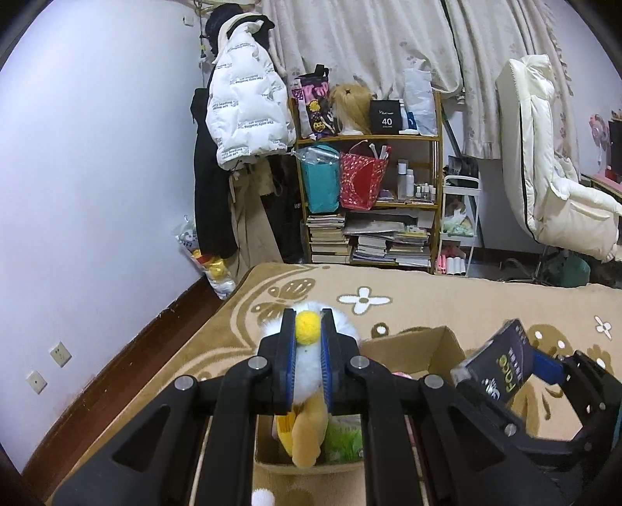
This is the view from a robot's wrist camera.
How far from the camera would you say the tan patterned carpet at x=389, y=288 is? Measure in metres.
~0.534 metres
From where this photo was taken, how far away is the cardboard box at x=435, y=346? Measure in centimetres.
~28.9 centimetres
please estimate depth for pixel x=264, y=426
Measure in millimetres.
~207 millimetres
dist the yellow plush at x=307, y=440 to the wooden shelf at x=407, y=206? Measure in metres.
~1.088 metres
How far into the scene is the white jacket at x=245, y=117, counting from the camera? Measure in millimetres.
~769 millimetres
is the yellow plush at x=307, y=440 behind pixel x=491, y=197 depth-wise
no
